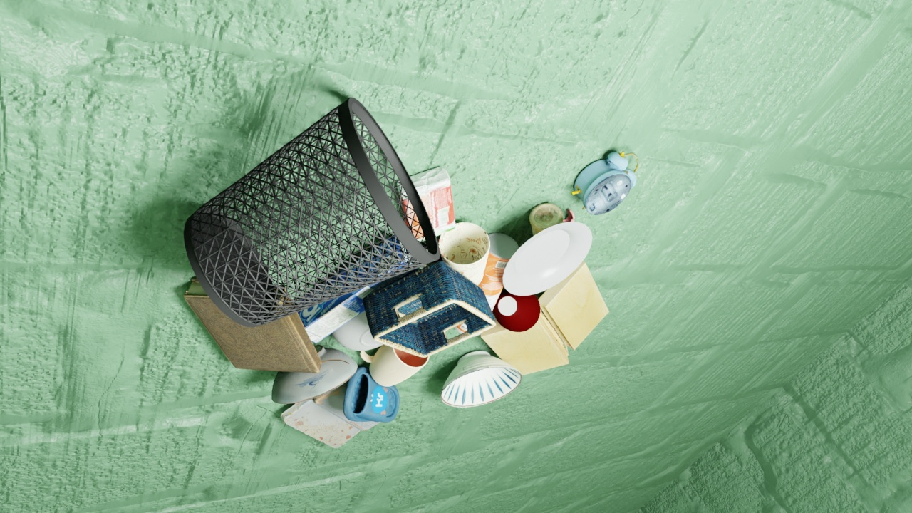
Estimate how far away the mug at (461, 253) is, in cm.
106.5
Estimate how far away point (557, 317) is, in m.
1.324
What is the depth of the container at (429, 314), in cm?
102.3
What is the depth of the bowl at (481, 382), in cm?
138.9
